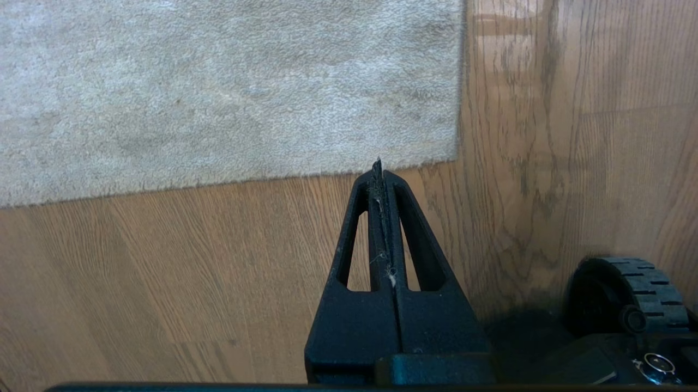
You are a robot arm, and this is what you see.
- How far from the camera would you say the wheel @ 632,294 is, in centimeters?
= 40.9
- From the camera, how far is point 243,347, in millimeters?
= 605
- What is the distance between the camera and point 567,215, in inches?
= 19.1
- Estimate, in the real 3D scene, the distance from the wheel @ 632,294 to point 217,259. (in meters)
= 0.547
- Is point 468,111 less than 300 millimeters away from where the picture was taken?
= no
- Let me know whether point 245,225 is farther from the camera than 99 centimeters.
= no
